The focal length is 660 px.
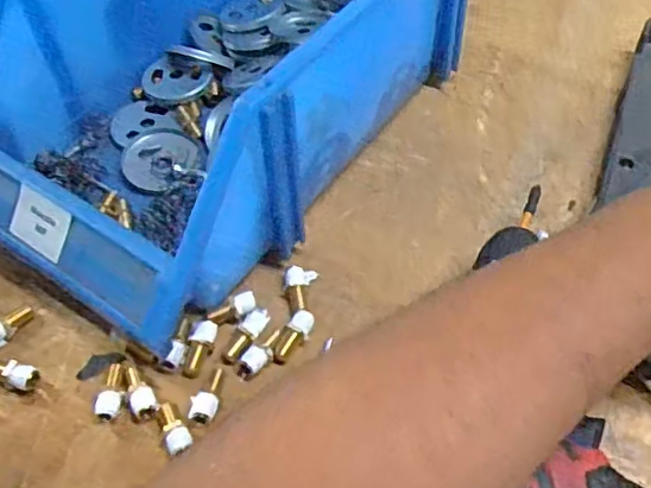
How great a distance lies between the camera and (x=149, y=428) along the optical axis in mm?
339

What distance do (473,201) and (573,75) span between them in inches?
6.45

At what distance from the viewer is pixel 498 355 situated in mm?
234

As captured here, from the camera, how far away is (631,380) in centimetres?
34.3

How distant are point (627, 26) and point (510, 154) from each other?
0.199 m

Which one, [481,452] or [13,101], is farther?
[13,101]

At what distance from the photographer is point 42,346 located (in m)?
0.374

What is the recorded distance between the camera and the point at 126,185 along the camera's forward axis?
1.398 ft

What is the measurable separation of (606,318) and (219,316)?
20.5cm

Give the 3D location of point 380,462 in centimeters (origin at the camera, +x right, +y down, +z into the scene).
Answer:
(1.8, 6.9, 21.8)

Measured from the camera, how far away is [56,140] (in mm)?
440

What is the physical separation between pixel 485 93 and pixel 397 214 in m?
0.143

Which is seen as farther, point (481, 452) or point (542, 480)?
point (542, 480)

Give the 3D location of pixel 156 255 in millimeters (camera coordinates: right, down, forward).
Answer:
(-81, 5, 322)

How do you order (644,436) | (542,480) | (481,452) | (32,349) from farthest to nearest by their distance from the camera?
1. (32,349)
2. (644,436)
3. (542,480)
4. (481,452)

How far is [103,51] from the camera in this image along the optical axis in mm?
446

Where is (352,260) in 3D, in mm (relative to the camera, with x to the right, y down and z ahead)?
(16, 9, 400)

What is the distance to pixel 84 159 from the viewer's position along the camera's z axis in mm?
443

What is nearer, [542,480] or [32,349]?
[542,480]

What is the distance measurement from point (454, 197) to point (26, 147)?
27.6 cm

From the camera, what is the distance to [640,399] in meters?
0.342

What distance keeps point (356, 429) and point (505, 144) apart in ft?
0.968

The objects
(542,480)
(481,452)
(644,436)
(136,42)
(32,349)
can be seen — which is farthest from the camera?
(136,42)
